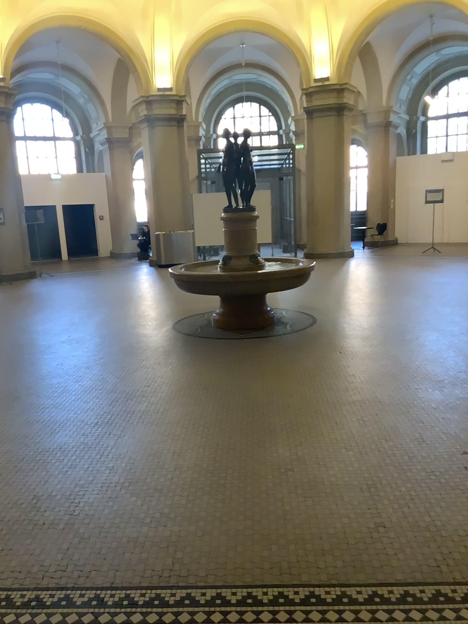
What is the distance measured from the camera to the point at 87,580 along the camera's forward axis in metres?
2.18

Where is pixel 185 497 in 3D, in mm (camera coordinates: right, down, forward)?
(-257, 1036, 2789)

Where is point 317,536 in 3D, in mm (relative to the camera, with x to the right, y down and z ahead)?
(390, 1076, 2408)

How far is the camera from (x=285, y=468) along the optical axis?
306 cm

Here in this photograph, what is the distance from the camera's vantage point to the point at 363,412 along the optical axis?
3811 millimetres

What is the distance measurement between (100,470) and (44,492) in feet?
1.12

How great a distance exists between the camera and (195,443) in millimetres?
3443

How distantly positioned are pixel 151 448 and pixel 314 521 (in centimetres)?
128

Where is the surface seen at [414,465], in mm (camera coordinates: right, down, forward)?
(1049, 928, 2992)

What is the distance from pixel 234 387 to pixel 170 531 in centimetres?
205

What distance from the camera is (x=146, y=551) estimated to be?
2.36 meters

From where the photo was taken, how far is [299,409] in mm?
3934

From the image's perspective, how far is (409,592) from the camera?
2.04m

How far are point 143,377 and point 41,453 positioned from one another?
1.53 meters

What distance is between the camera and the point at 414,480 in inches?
112

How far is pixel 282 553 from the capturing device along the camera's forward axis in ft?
7.56
